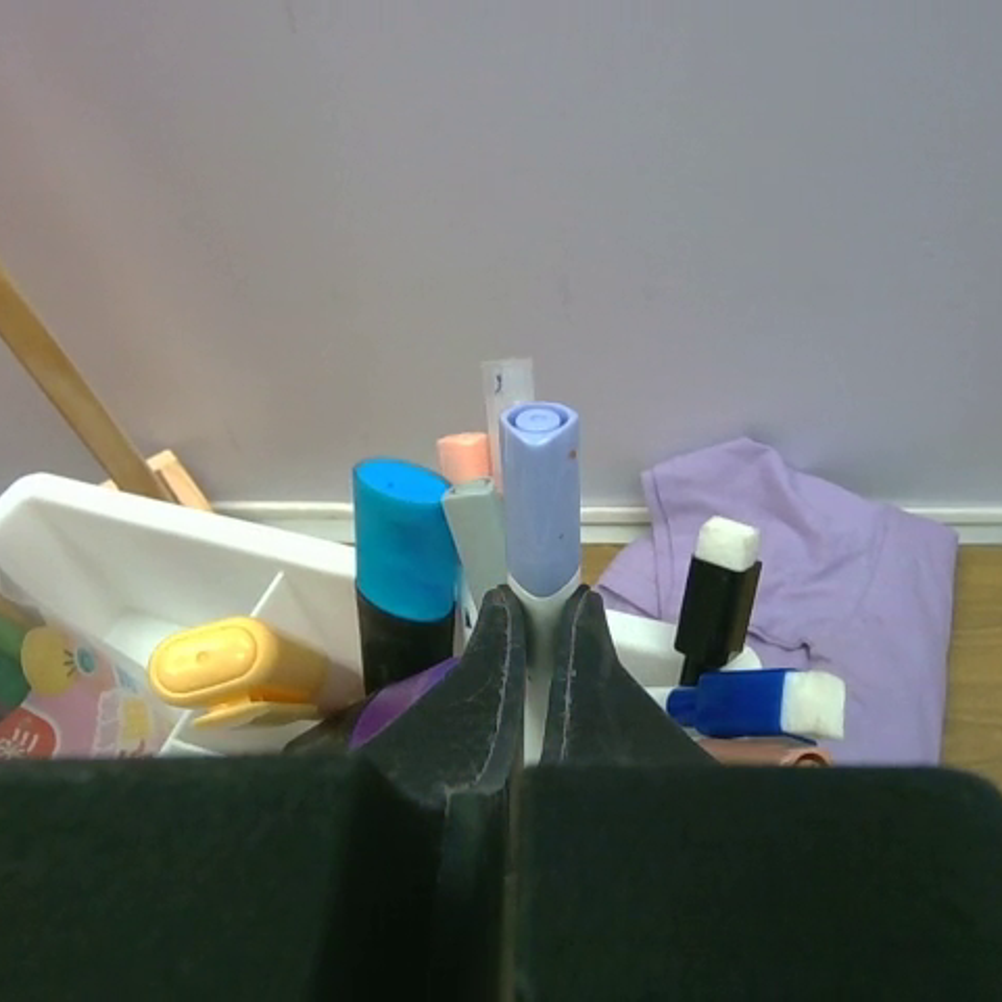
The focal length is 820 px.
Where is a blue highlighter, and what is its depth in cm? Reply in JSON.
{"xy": [403, 541], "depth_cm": 18.0}
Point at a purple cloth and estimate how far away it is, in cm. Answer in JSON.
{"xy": [854, 604], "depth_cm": 46.2}
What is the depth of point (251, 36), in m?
0.367
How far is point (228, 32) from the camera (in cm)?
36.6
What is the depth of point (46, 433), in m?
0.584
